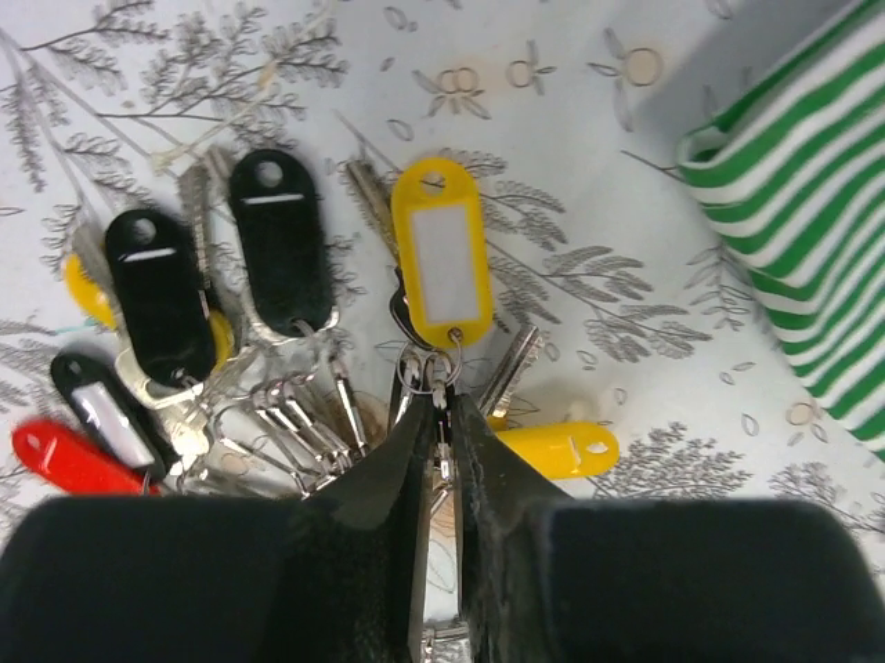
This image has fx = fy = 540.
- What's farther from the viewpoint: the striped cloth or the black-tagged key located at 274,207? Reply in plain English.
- Depth comparison of the striped cloth and the black-tagged key located at 274,207: the farther is the black-tagged key.
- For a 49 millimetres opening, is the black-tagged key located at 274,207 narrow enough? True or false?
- True.
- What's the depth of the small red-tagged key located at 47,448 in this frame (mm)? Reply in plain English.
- Looking through the camera, the small red-tagged key located at 47,448 is about 167 millimetres away.
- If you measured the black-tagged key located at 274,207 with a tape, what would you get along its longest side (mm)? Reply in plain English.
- The true length of the black-tagged key located at 274,207, not its pixel size, is 48 millimetres.
